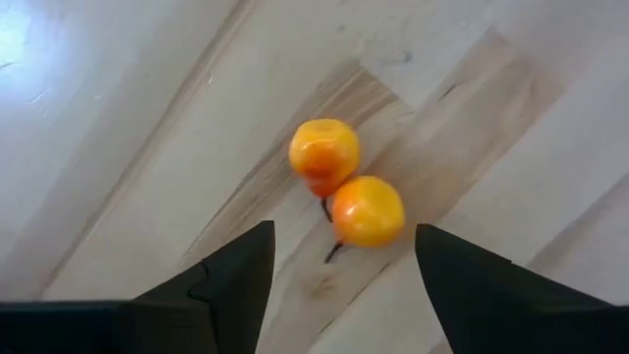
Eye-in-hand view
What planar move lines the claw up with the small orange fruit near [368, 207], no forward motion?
0.4 inches right and 0.0 inches up
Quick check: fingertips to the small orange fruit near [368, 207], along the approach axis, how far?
approx. 0.8 inches
